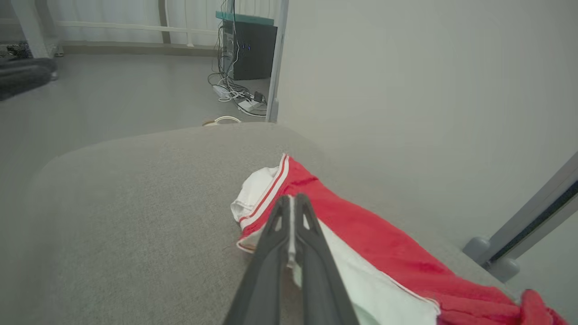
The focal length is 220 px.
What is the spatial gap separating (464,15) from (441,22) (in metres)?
0.046

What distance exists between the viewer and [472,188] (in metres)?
0.528

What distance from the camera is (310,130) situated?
0.942 metres

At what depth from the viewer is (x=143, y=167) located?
1.128 ft

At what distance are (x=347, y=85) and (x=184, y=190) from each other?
0.639 meters

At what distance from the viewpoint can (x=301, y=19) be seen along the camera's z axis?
82.0cm

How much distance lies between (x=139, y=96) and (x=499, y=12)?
1.817m

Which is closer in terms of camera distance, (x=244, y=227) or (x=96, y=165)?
(x=244, y=227)

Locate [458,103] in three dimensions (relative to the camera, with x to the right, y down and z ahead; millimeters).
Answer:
(397, -181, 508)

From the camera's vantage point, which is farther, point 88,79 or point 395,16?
point 88,79

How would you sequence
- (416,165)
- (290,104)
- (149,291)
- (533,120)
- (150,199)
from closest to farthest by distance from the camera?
(149,291)
(150,199)
(533,120)
(416,165)
(290,104)

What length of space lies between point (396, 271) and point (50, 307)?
33.0 centimetres

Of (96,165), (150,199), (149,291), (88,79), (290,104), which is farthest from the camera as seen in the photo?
(88,79)

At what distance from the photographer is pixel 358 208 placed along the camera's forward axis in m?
0.297

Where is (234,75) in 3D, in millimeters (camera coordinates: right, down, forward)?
(-474, -919, 1932)

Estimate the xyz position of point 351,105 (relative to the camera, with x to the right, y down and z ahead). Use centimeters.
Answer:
(21.0, -25.5, 74.7)

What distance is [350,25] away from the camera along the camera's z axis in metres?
0.672

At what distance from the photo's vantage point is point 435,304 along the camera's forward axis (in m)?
0.195

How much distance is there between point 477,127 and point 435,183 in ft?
0.551

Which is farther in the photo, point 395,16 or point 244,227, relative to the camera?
point 395,16

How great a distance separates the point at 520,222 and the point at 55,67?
291.7 cm

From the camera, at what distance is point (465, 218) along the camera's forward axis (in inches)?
21.95

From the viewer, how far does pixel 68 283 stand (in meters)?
0.205
